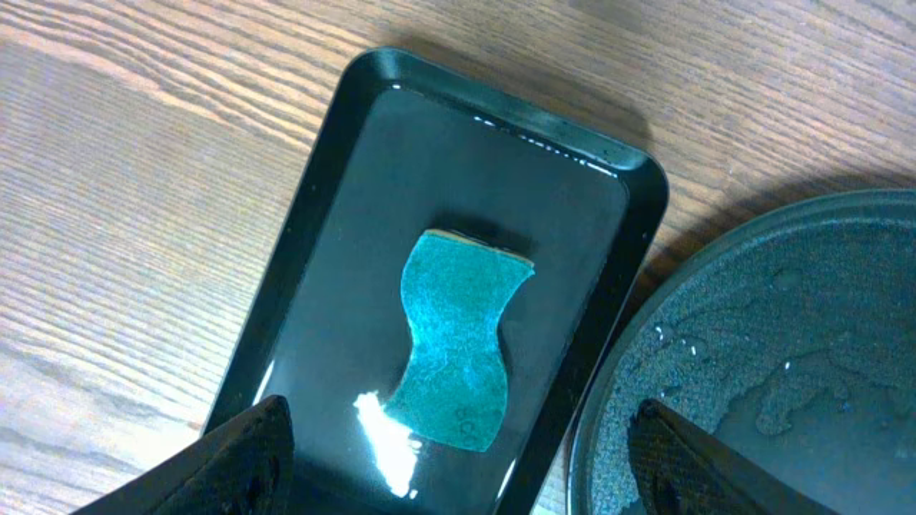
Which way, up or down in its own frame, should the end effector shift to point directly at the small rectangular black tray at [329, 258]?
down
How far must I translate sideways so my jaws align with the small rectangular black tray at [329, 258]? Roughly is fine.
left by 3 in
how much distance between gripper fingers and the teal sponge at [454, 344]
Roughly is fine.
approx. 7 in
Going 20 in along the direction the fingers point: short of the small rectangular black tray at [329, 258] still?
no
